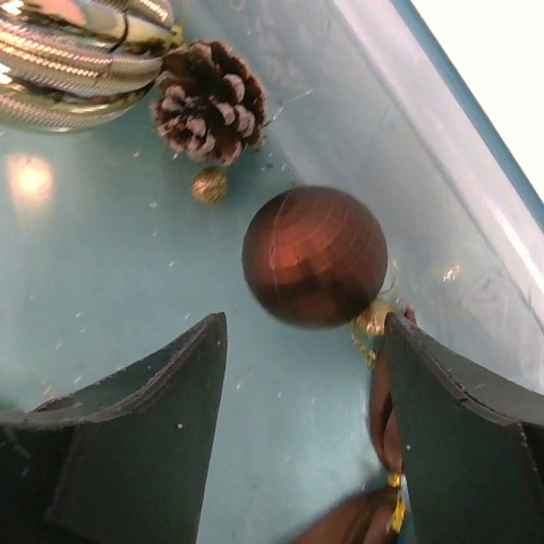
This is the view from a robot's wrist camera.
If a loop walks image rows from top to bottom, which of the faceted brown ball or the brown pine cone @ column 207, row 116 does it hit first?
The brown pine cone.
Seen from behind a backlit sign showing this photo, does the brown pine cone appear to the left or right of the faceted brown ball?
Right.
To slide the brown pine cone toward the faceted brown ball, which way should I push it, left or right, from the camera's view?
Right.
